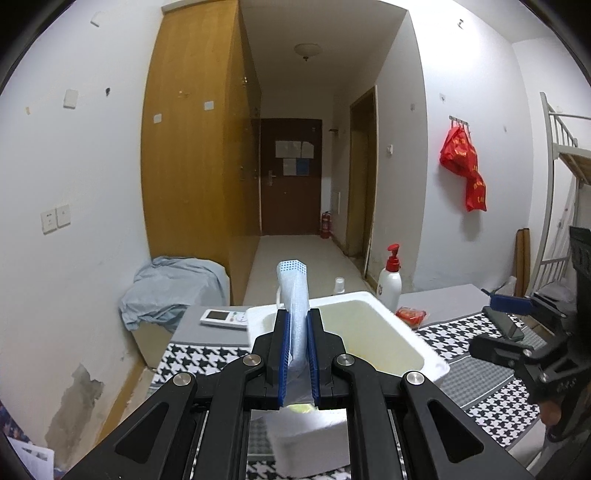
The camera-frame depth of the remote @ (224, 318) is 1.6 feet.
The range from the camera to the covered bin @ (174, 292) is 3.5 feet.
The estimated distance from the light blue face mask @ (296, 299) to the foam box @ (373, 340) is 0.6 feet.
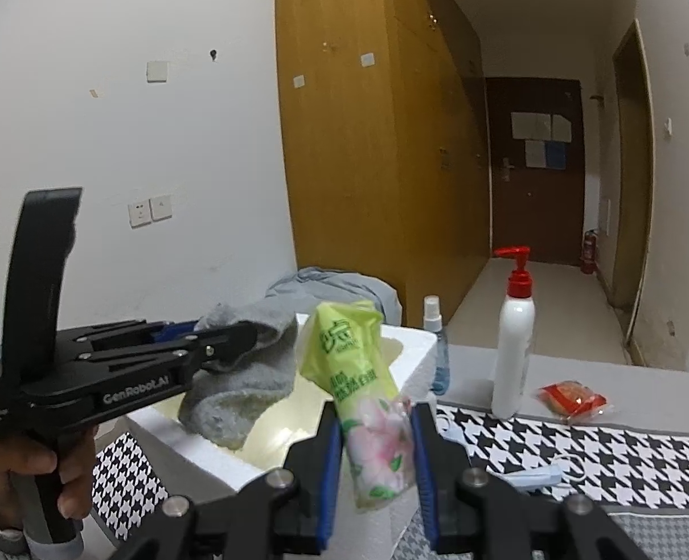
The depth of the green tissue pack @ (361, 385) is 0.3 feet.
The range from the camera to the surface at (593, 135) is 8.9 feet.
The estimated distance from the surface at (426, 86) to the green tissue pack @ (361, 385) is 6.3 feet.
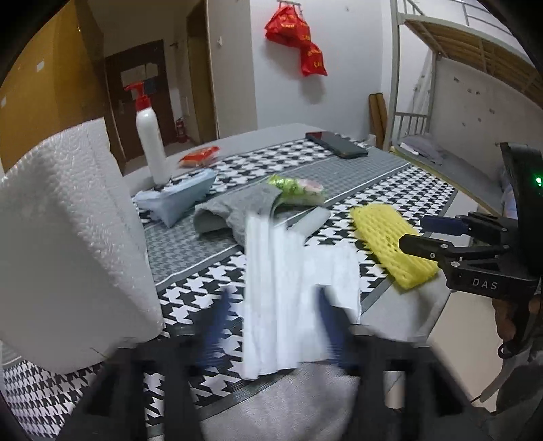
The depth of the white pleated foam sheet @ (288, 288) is 0.6 feet.
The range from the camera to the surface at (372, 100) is 5.6 feet.
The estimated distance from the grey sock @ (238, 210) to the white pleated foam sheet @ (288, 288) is 0.3 feet.
